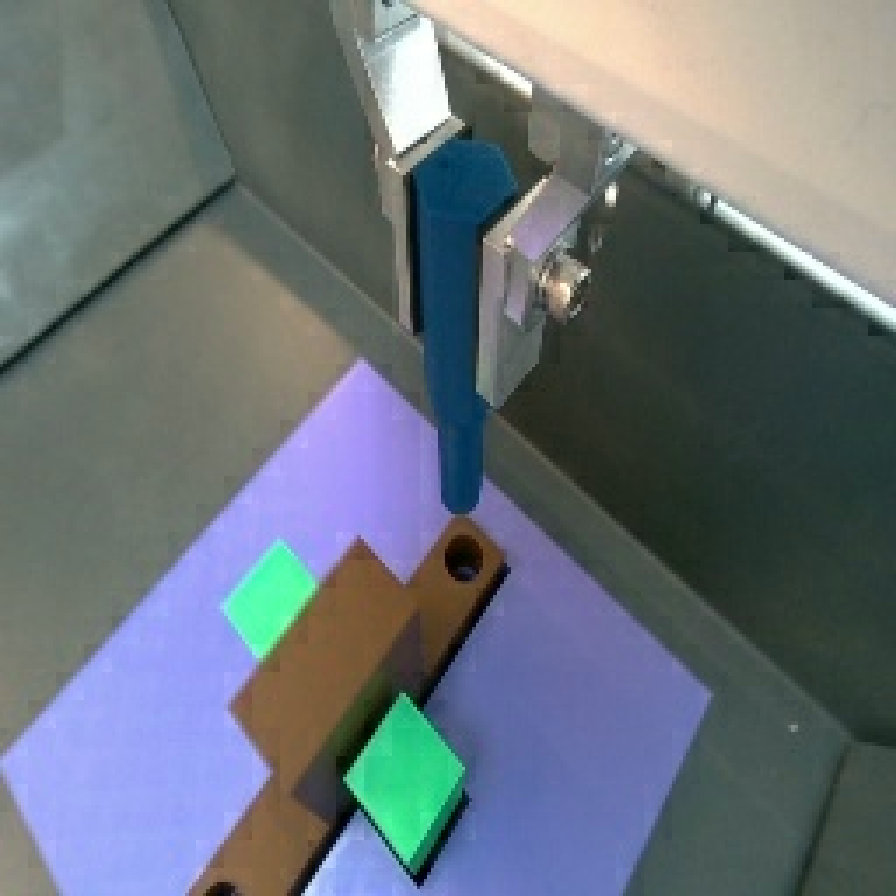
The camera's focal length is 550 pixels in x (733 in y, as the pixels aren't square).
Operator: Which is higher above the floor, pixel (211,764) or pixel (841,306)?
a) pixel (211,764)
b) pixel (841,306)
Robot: b
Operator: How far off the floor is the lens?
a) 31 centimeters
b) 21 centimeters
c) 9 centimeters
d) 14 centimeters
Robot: a
